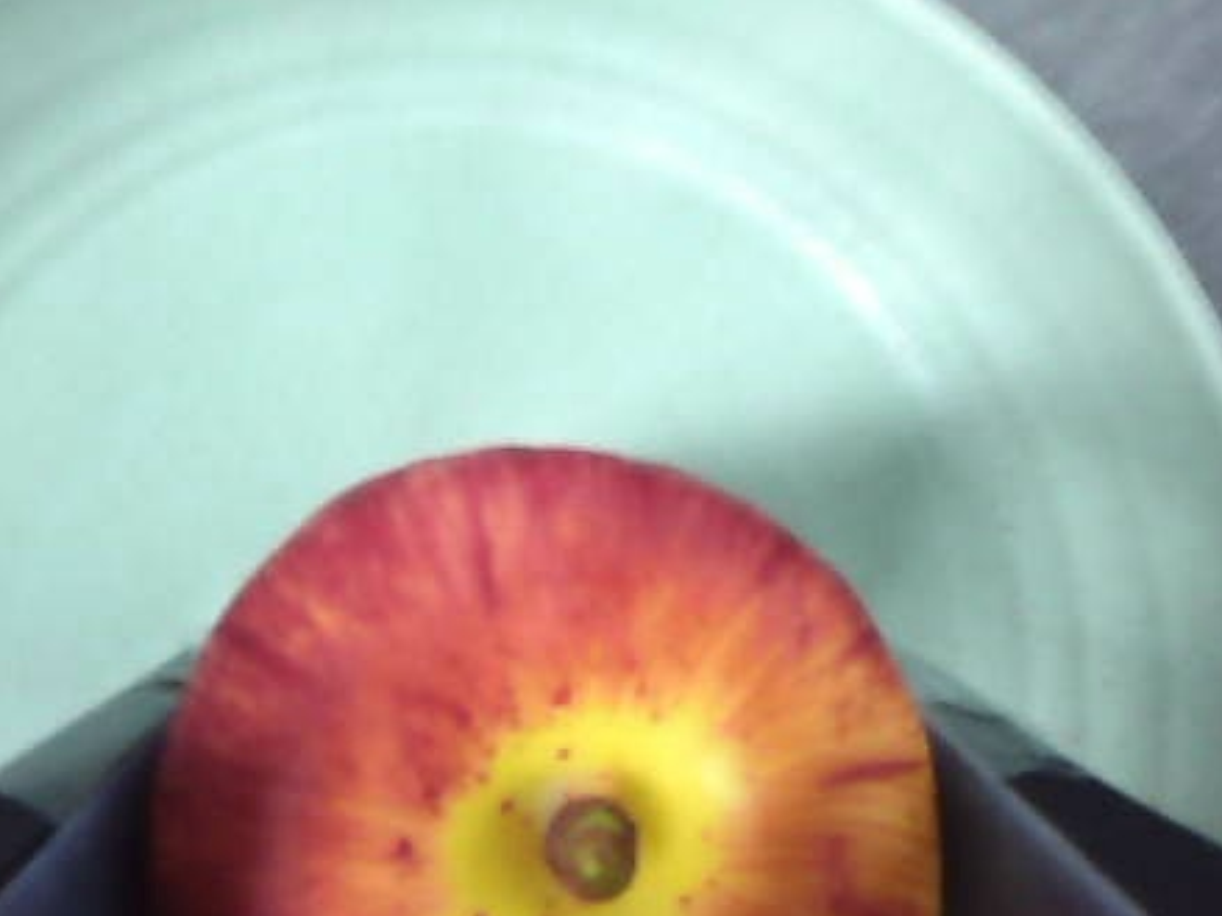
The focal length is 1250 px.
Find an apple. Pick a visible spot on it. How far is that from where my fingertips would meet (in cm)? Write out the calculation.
Where the fingertips would meet: pixel (544, 675), depth ≈ 13.4 cm
Apple: pixel (544, 728), depth ≈ 9.5 cm
Ahead = object depth - fingertip depth = 9.5 - 13.4 = -3.9 cm
Right of the fingertips ≈ 0.0 cm
Down from the fingertips ≈ -0.4 cm
Total distance = √(ahead² + right² + down²) = √((-3.9)² + 0.0² + (-0.4)²) = 3.9 cm
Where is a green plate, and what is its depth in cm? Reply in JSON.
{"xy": [335, 165], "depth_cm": 18.2}
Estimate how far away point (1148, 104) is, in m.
0.176
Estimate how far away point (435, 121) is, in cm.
18.3
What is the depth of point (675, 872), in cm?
9.3
